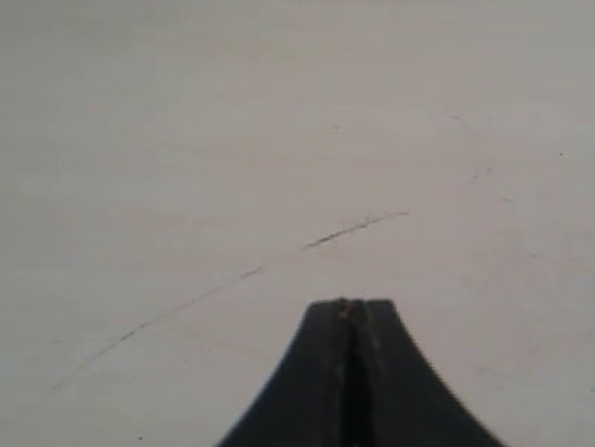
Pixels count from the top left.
the spot at column 578, row 96 depth estimate: 510mm
the spot at column 77, row 9 z distance from camera: 613mm
shallower of the spot at column 360, row 377 and the spot at column 445, row 169: The spot at column 360, row 377
sensor-to-spot at column 144, row 171 distance: 440mm
spatial distance the spot at column 578, row 96 to the spot at column 77, row 9: 416mm
sensor-to-spot at column 352, row 182 distance: 432mm
